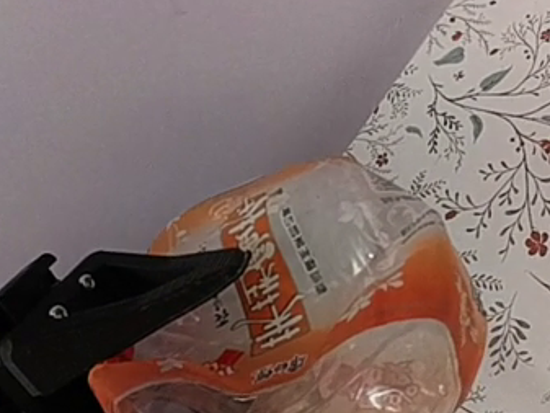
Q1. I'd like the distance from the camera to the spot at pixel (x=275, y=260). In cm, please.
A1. 17.0

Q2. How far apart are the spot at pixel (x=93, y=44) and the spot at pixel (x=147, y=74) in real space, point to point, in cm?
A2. 5.7

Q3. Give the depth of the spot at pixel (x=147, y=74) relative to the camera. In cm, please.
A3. 48.5

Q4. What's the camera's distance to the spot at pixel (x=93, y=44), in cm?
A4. 45.5

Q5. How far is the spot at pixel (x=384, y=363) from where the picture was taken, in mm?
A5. 124

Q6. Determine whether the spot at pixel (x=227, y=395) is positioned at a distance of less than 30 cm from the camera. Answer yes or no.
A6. Yes

